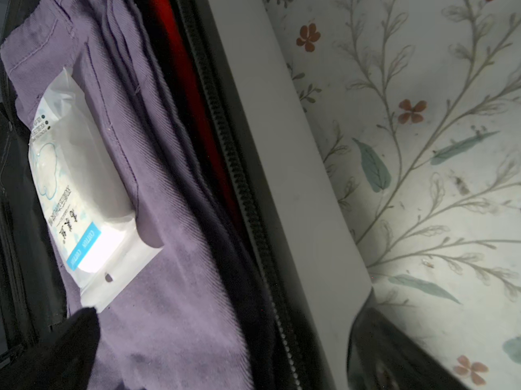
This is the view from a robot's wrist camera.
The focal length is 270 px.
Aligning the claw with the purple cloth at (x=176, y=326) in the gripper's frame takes 0.03 metres left and 0.08 metres down.
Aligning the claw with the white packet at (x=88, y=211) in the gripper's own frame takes 0.10 metres left and 0.02 metres down.
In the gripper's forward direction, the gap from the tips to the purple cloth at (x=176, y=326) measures 0.05 metres.
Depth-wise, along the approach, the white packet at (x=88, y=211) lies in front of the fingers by 0.09 metres.
